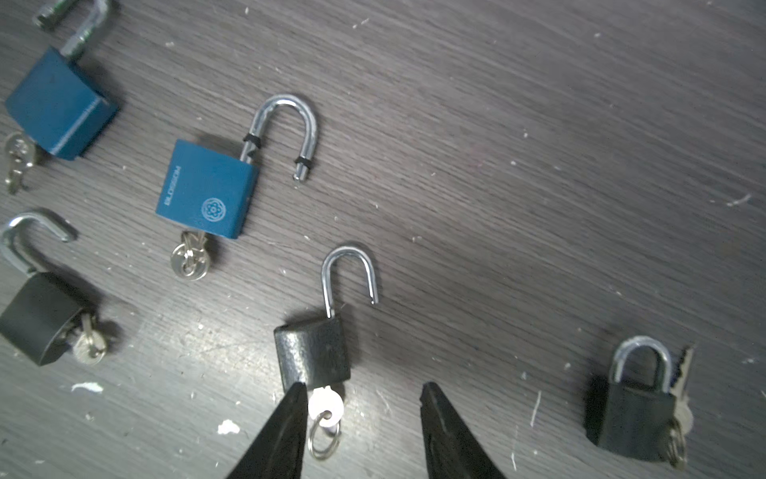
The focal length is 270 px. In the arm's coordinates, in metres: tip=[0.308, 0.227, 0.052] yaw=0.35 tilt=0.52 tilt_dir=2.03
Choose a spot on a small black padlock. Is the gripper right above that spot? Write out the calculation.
Small black padlock: pixel (312, 356)
Going straight down, the gripper lands at: (367, 354)
Error right in the image ≈ -0.025 m
Error up in the image ≈ 0.003 m
Image right, in the arm's axes = (cos(yaw), sin(yaw)) = (cos(0.35), sin(0.35)) = (0.939, 0.343)
Image up, in the arm's axes = (-sin(yaw), cos(yaw)) = (-0.343, 0.939)
Move = error right × image right + error up × image up = -0.025 × (0.939, 0.343) + 0.003 × (-0.343, 0.939) = (-0.025, -0.006) m
Goal = tip + move = (0.308, 0.227) + (-0.025, -0.006) = (0.283, 0.221) m
Distance to move = √((-0.025)² + (-0.006)²) = 0.026 m
Lined up (within 0.02 m)? 0.026 ≥ 0.02, so no
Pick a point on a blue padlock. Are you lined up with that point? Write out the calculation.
Blue padlock: pixel (58, 104)
Going straight down, the gripper lands at: (367, 354)
Error right in the image ≈ -0.143 m
Error up in the image ≈ 0.114 m
Image right, in the arm's axes = (cos(yaw), sin(yaw)) = (cos(0.35), sin(0.35)) = (0.939, 0.343)
Image up, in the arm's axes = (-sin(yaw), cos(yaw)) = (-0.343, 0.939)
Move = error right × image right + error up × image up = -0.143 × (0.939, 0.343) + 0.114 × (-0.343, 0.939) = (-0.173, 0.058) m
Goal = tip + move = (0.308, 0.227) + (-0.173, 0.058) = (0.135, 0.285) m
Distance to move = √((-0.173)² + 0.058²) = 0.182 m
Lined up (within 0.02 m)? 0.182 ≥ 0.02, so no
